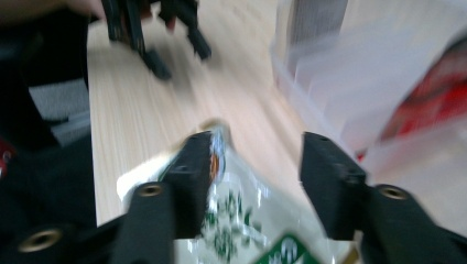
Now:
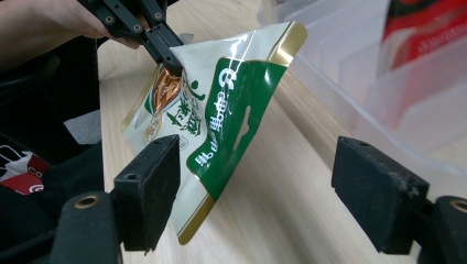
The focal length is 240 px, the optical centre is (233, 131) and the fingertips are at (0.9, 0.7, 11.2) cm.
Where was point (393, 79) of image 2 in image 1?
[386, 152]
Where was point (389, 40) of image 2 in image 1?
[393, 120]
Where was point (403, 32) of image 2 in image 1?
[404, 116]
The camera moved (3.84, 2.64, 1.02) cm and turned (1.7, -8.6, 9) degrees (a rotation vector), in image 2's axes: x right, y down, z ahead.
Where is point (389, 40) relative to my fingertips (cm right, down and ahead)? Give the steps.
Same point in image 1: (393, 120)
Lens distortion: small
Corrected for the turn = (393, 120) rotated by (-1.7, 8.6, -9) degrees = (447, 95)
Shift in x = 447 - 389 = 58 px
Pixels from centre = 447 - 233 = 214 px
Depth = (focal length * move right - pixels from centre * move ahead) / shift = (240 * 3.84 - 214 * 1.02) / 58 = (921.6 - 218.28) / 58 = 703.32 / 58 = 12.1 cm
Right of the camera ~ 8.0 cm
Down from the camera ~ -4.7 cm
From the fingertips = (right, down, depth) - fingertips = (8.0, -4.7, 12.1) - (0.9, 0.7, 11.2) = (7.1, -5.4, 0.9) cm
Is that point where the fingertips would close? no
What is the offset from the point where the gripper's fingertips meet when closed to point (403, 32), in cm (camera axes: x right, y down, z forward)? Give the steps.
Same point in image 1: (404, 116)
Lens distortion: small
Corrected for the turn = (404, 116) rotated by (-1.7, 8.6, -9) degrees = (460, 89)
Shift in x = 460 - 403 = 57 px
Pixels from centre = 460 - 233 = 227 px
Depth = (focal length * move right - pixels from centre * move ahead) / shift = (240 * 3.84 - 227 * 1.02) / 57 = (921.6 - 231.54) / 57 = 690.06 / 57 = 12.1 cm
Right of the camera ~ 8.7 cm
Down from the camera ~ -5.1 cm
From the fingertips = (right, down, depth) - fingertips = (8.7, -5.1, 12.1) - (0.9, 0.7, 11.2) = (7.8, -5.8, 0.9) cm
Is that point where the fingertips would close? no
